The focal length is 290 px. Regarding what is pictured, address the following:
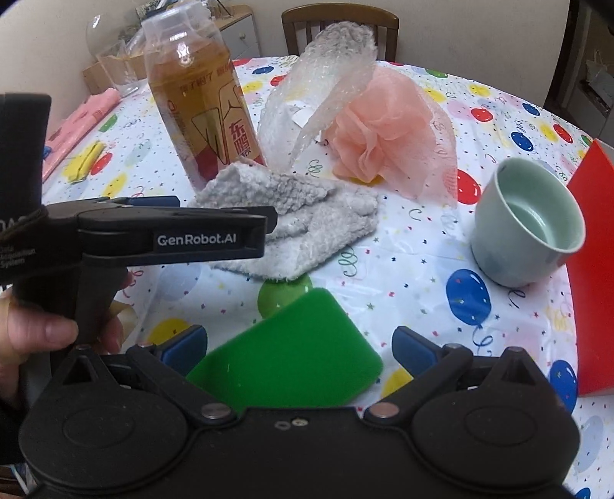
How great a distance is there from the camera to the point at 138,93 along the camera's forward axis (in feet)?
1.536

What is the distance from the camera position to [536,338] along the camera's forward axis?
16.0cm

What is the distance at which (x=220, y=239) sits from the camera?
11.8 cm

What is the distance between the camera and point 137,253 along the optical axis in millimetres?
101

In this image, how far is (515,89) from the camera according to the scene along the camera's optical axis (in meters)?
0.754

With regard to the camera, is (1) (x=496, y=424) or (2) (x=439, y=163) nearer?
(1) (x=496, y=424)

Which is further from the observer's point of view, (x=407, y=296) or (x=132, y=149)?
(x=132, y=149)

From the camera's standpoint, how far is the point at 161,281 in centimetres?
22.3

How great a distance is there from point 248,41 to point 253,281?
104.9cm

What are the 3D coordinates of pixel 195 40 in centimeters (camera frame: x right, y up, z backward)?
(-6.8, 14.2, -13.3)

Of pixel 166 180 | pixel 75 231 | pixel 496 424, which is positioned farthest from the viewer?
pixel 166 180

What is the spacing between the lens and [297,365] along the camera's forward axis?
14.8 cm

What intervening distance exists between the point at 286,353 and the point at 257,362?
0.056 ft

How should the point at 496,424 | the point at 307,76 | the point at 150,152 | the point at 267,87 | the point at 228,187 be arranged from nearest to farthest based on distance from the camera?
the point at 496,424 < the point at 307,76 < the point at 228,187 < the point at 150,152 < the point at 267,87

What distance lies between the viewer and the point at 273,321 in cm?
16.3

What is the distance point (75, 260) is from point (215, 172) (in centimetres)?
14.1

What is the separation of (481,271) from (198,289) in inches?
8.84

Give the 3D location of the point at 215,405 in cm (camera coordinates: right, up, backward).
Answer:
(-2.1, -3.5, -6.2)

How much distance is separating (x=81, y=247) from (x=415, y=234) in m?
0.220

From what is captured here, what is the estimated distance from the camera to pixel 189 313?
20.5 centimetres

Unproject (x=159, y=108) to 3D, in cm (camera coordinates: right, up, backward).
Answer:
(-10.2, 11.1, -16.7)

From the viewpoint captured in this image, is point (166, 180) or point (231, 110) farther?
point (166, 180)

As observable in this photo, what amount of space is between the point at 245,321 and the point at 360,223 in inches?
4.38
